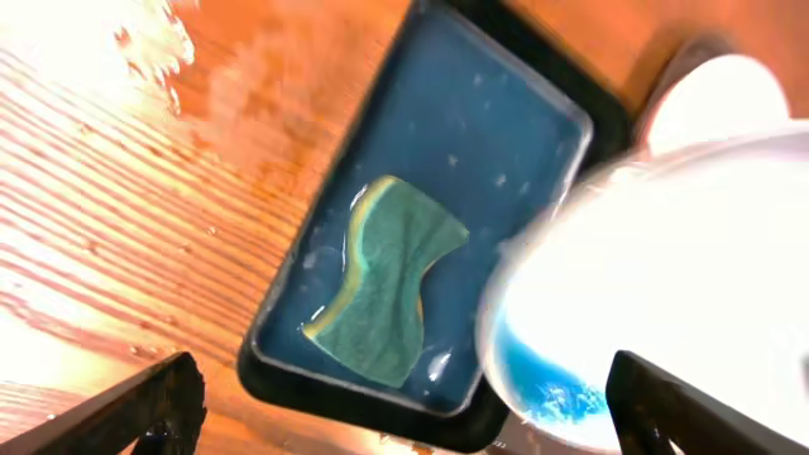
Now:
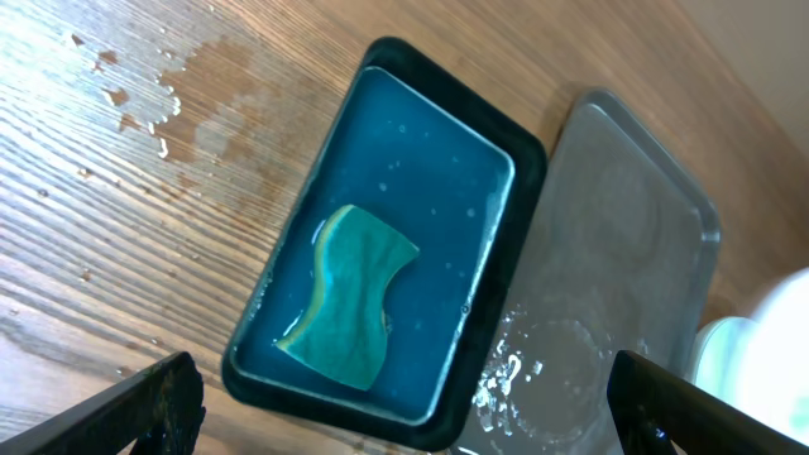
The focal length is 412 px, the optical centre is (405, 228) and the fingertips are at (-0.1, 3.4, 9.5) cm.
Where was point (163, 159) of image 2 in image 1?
[174, 115]
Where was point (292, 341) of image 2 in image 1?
[320, 331]
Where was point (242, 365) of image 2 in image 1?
[263, 350]
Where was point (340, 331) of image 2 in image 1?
[373, 324]
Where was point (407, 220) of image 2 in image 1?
[457, 196]
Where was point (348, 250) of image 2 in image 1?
[387, 233]
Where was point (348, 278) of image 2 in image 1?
[385, 265]
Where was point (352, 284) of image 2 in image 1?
[390, 272]
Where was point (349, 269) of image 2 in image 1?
[387, 255]
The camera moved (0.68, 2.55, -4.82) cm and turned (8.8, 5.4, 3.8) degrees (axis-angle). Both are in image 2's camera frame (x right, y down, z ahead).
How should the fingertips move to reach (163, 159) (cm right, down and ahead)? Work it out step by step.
In image 1: (174, 115)
Lens distortion: small
Corrected for the turn = (174, 115) rotated by (-8.8, -5.4, -3.8) degrees = (122, 193)
Shift in x = 122 - 163 = -41 px
Pixels from centre = 122 - 405 = -283 px
Depth = (focal length * move right - pixels from centre * move ahead) / shift = (412 * 0.68 - (-283) * (-4.82)) / (-41) = (280.16 - 1364.06) / (-41) = -1083.9 / (-41) = 26.4 cm
Right of the camera ≈ -15.7 cm
Down from the camera ≈ -4.4 cm
From the fingertips = (right, down, depth) - fingertips = (-15.7, -4.4, 26.4) - (-0.1, 3.4, 9.5) = (-15.6, -7.8, 16.9) cm
Between the fingers? no
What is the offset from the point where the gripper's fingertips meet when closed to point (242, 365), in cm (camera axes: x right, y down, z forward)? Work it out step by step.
In image 1: (263, 350)
Lens distortion: small
Corrected for the turn = (263, 350) rotated by (-8.8, -5.4, -3.8) degrees = (219, 441)
Shift in y = 441 - 365 = 76 px
Pixels from centre = 441 - 228 = 213 px
Depth = (focal length * move down - pixels from centre * move ahead) / shift = (412 * 2.55 - 213 * (-4.82)) / 76 = (1050.6 - (-1026.66)) / 76 = 2077.26 / 76 = 27.3 cm
Right of the camera = (x - centre x) * depth / focal length = (242 - 405) * 27.3 / 412 = -10.8 cm
Down from the camera = (y - centre y) * depth / focal length = (365 - 228) * 27.3 / 412 = 9.1 cm
From the fingertips = (right, down, depth) - fingertips = (-10.8, 9.1, 27.3) - (-0.1, 3.4, 9.5) = (-10.7, 5.7, 17.8) cm
Between the fingers? no
